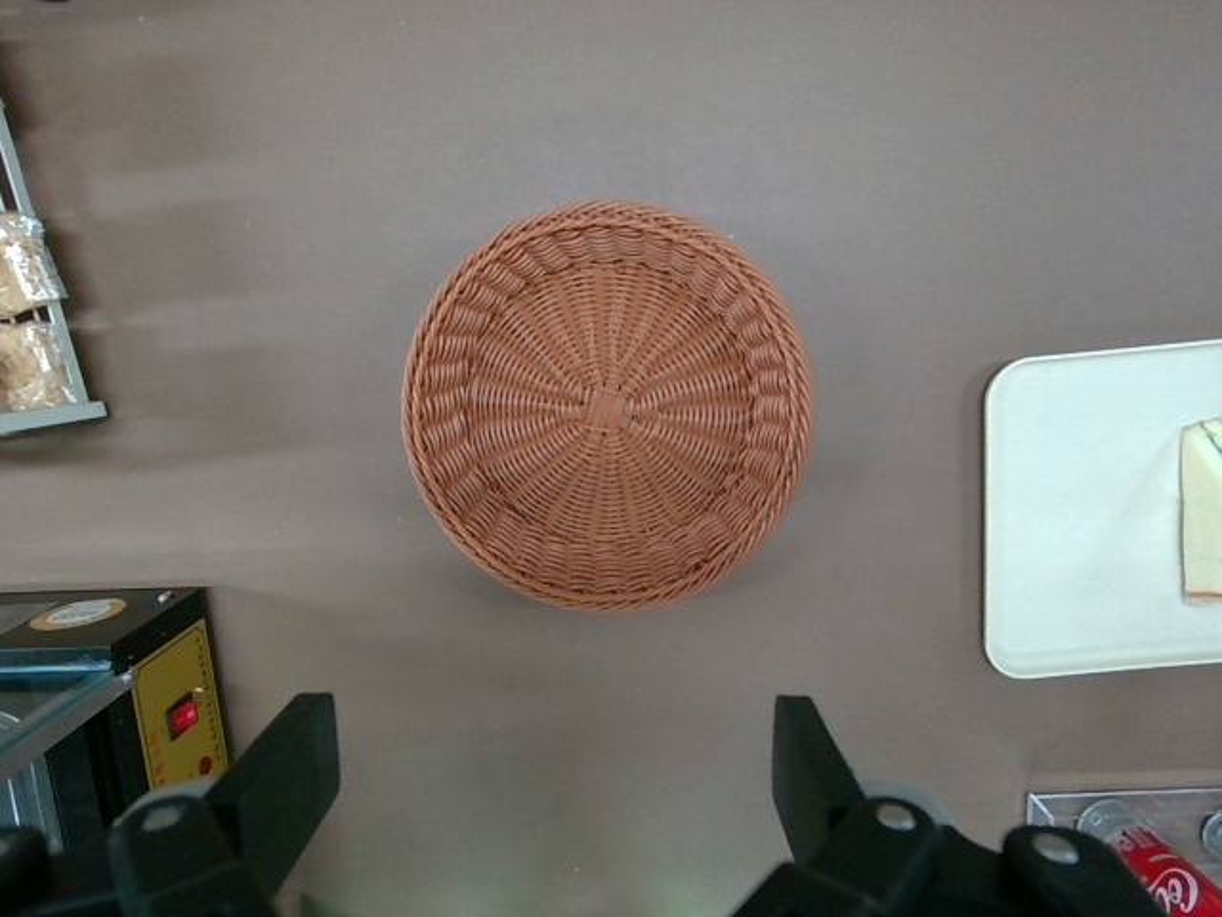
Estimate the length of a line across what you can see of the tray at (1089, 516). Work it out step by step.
Actual span ~ 26.5 cm
Edges: (1101, 352), (1101, 671)
Span in the image = 671 - 352 = 319 px
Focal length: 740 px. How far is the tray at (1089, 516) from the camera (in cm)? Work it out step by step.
Distance = focal length * actual span / span in the image = 740 * 26.5 / 319 = 61.5 cm
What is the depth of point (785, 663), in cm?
62.3
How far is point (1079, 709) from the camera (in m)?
0.625
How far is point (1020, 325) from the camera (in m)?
0.565
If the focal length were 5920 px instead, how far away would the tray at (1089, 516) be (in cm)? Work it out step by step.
Distance = focal length * actual span / span in the image = 5920 * 26.5 / 319 = 491.8 cm
